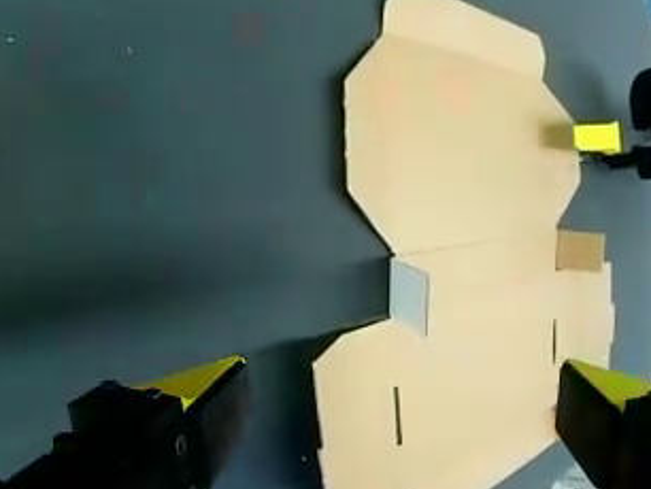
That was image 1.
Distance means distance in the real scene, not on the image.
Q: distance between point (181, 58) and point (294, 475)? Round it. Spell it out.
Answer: Twenty-three centimetres
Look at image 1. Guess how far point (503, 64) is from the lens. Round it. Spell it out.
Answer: Thirty-two centimetres
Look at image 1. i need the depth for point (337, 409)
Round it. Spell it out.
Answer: Twenty-five centimetres
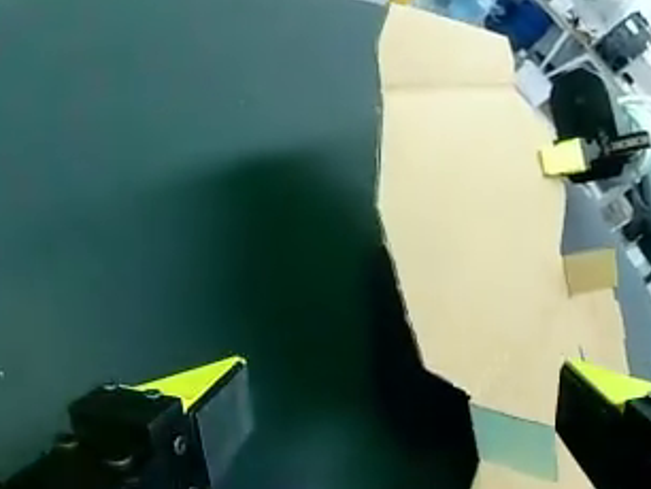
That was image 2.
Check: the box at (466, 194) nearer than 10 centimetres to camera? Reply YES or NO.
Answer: NO
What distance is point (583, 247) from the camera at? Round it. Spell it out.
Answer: Fifty-six centimetres
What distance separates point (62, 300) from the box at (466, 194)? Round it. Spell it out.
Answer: Twenty-two centimetres
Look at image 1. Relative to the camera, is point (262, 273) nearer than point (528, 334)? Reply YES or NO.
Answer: YES
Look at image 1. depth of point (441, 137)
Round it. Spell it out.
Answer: Twenty-eight centimetres
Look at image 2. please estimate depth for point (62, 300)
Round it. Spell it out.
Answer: Nineteen centimetres
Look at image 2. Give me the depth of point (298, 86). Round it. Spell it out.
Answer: Thirty-seven centimetres
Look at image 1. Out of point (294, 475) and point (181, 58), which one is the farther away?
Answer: Point (294, 475)
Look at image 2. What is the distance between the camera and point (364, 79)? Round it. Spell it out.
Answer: Forty-five centimetres
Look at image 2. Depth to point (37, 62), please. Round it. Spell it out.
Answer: Twenty-three centimetres
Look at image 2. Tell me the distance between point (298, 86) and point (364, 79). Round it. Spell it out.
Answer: Ten centimetres
